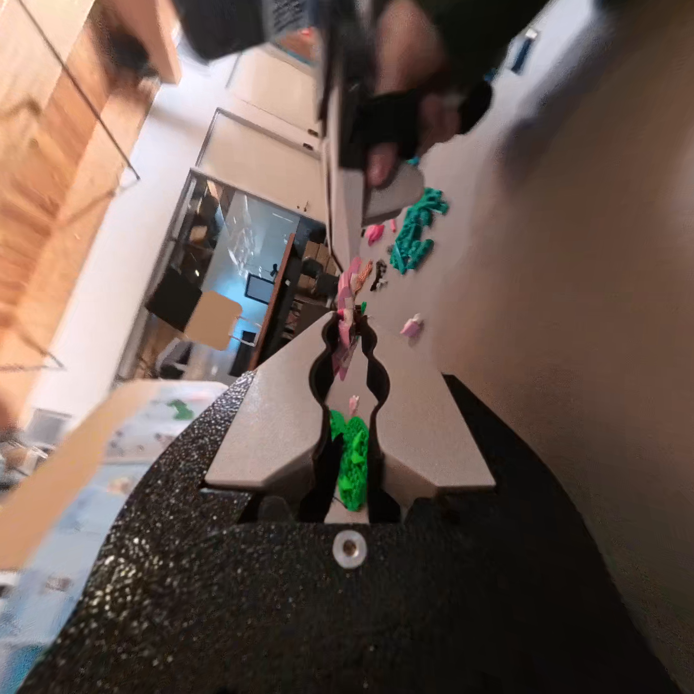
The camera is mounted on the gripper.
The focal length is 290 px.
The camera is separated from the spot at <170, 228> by 3.70 meters.
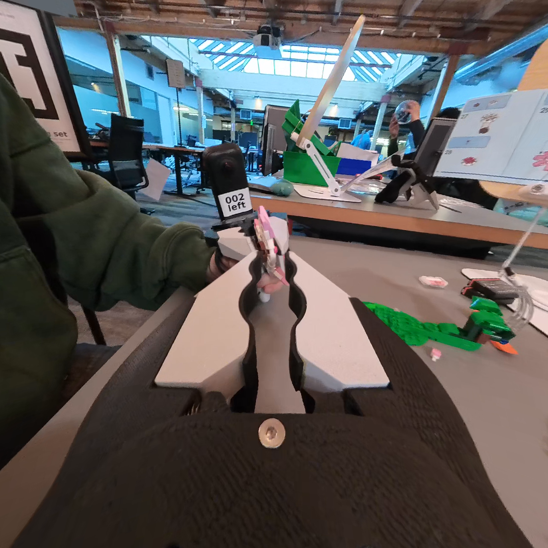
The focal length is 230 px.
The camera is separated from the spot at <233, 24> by 4.50 meters.
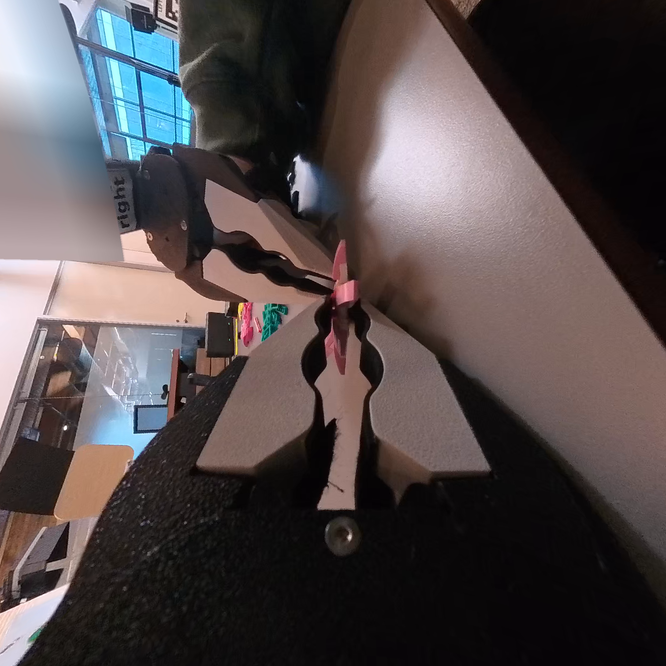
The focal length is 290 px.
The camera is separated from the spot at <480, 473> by 0.06 meters.
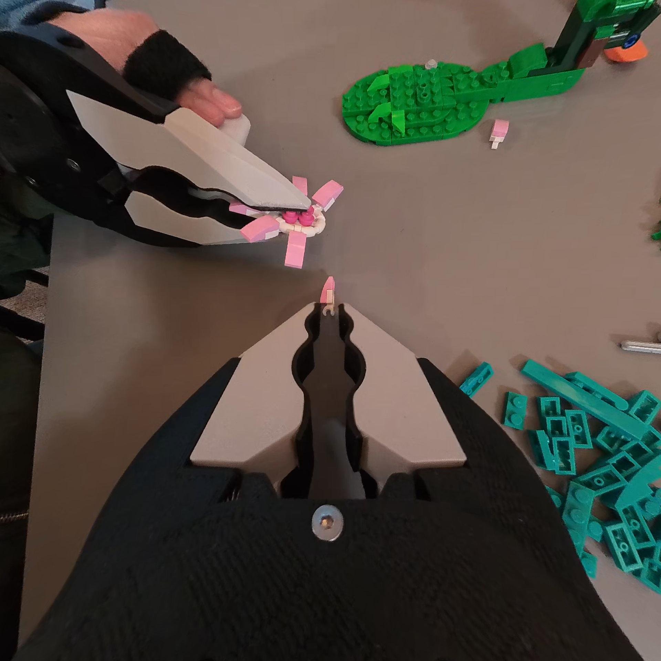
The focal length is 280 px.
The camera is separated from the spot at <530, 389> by 0.13 meters.
